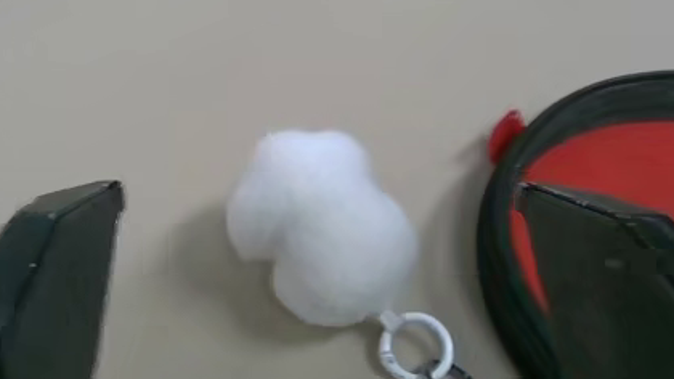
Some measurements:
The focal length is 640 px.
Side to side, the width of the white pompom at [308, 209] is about 4.0 centimeters.
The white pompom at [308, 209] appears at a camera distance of 18.2 centimeters.
